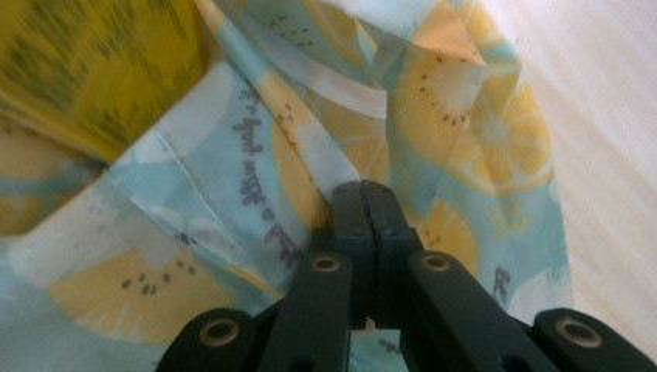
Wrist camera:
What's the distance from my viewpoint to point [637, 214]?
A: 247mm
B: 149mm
B
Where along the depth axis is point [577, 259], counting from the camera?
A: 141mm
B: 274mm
A
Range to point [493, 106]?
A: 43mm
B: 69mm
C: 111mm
C
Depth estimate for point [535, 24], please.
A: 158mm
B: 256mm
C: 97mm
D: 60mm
A
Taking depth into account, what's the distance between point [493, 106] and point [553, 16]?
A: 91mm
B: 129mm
A
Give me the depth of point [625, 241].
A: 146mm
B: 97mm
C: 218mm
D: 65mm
A
